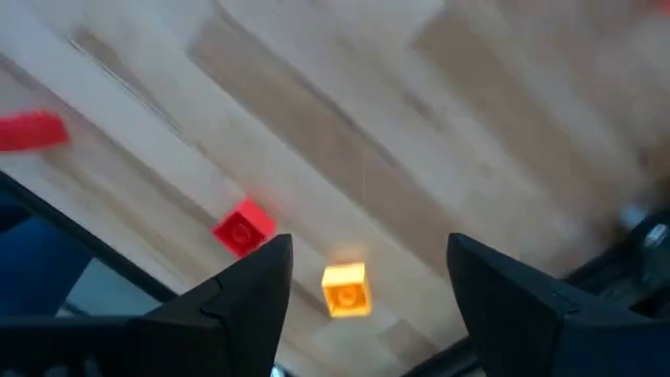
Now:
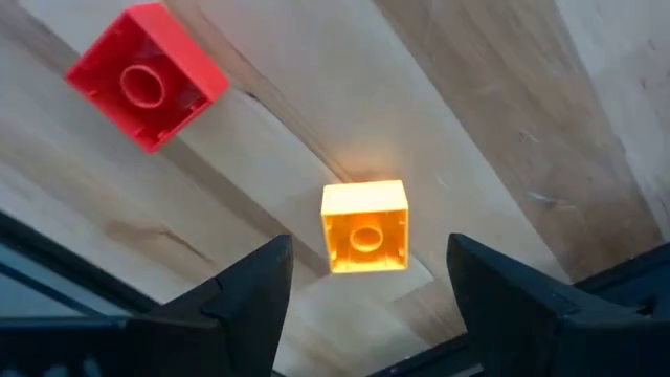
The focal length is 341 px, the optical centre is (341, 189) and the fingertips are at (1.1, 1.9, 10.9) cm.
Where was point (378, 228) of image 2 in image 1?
[352, 292]
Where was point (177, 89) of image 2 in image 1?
[254, 233]
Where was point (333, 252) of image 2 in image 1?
[330, 304]
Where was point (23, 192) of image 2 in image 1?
[178, 278]
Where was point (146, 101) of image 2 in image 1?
[241, 240]
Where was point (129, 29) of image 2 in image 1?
[236, 216]
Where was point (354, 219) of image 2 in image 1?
[339, 287]
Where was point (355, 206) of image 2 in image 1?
[340, 279]
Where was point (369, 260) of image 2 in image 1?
[350, 308]
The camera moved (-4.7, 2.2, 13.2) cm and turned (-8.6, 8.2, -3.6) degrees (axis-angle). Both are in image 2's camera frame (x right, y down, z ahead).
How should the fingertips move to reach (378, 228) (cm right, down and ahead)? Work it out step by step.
In image 1: (352, 292)
Lens distortion: small
With the camera's turn undone = (352, 292) rotated by (8.6, -8.2, 3.6) degrees = (299, 238)
Shift in x = 299 - 378 = -79 px
Pixels from centre = 299 - 341 = -42 px
Depth = (focal length * move right - pixels from centre * move ahead) / shift = (341 * (-4.7) - (-42) * 13.2) / (-79) = (-1602.7 - (-554.4)) / (-79) = -1048.3 / (-79) = 13.3 cm
Right of the camera = (x - centre x) * depth / focal length = (378 - 341) * 13.3 / 341 = 1.4 cm
Down from the camera = (y - centre y) * depth / focal length = (228 - 189) * 13.3 / 341 = 1.5 cm
From the fingertips = (right, down, depth) - fingertips = (1.4, 1.5, 13.3) - (1.1, 1.9, 10.9) = (0.3, -0.4, 2.4) cm
Between the fingers? no
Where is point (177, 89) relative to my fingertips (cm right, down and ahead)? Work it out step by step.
In image 1: (254, 233)
Lens distortion: small
With the camera's turn undone = (254, 233) rotated by (8.6, -8.2, 3.6) degrees = (199, 175)
Shift in y = 175 - 89 = 86 px
Pixels from centre = 175 - 189 = -14 px
Depth = (focal length * move down - pixels from centre * move ahead) / shift = (341 * 2.2 - (-14) * 13.2) / 86 = (750.2 - (-184.8)) / 86 = 935 / 86 = 10.9 cm
Right of the camera = (x - centre x) * depth / focal length = (177 - 341) * 10.9 / 341 = -5.2 cm
Down from the camera = (y - centre y) * depth / focal length = (89 - 189) * 10.9 / 341 = -3.2 cm
From the fingertips = (right, down, depth) - fingertips = (-5.2, -3.2, 10.9) - (1.1, 1.9, 10.9) = (-6.3, -5.1, 0.0) cm
Between the fingers? no
